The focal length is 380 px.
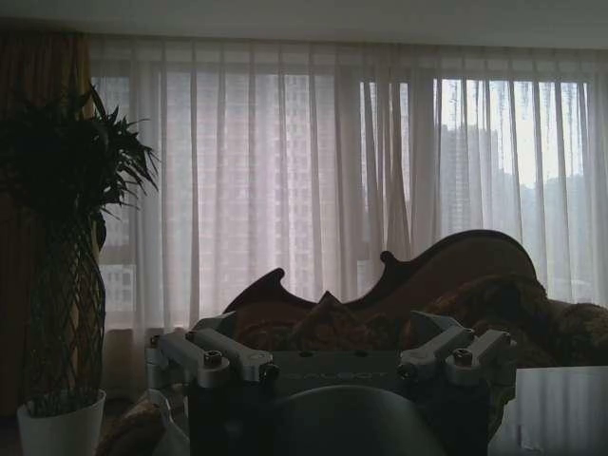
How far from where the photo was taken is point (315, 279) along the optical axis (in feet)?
8.068

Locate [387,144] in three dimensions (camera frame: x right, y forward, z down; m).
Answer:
(0.558, 2.529, -0.584)

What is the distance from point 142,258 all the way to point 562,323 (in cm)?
230.2

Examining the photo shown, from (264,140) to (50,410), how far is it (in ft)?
5.987

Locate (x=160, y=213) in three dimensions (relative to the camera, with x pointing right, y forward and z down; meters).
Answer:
(-0.932, 2.397, -0.114)

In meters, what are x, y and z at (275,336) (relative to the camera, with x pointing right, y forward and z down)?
(-0.124, 1.548, 0.440)

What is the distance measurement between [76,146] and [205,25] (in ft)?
3.725

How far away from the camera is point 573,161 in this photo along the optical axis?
2623 mm

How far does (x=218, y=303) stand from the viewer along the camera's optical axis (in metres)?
2.397

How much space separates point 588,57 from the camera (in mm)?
2655

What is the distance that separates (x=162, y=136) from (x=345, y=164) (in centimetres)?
120.6

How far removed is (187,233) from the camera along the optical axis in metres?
2.405

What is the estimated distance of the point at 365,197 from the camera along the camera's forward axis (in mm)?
2508

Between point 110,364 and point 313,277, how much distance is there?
1410 mm

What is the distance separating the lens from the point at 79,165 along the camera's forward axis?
1.578 meters

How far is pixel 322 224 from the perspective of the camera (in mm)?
2477

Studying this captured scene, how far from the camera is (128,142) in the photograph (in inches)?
69.48

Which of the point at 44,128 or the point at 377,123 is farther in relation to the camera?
the point at 377,123

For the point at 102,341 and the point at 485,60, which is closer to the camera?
the point at 102,341

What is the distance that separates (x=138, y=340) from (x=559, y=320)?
231.5 centimetres
